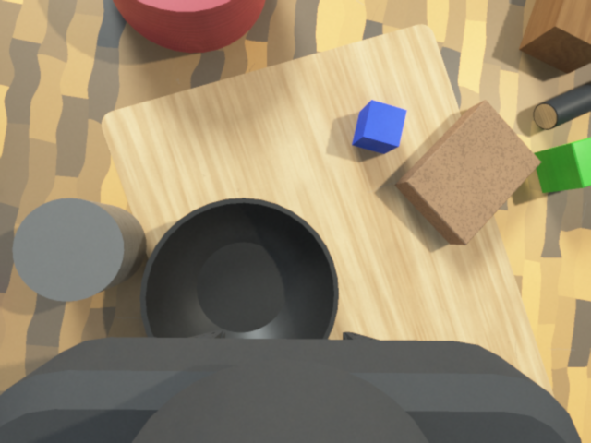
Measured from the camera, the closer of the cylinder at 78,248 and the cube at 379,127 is the cylinder.
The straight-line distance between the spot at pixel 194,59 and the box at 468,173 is 202 millimetres.
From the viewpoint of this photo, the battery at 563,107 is 268 millimetres away.
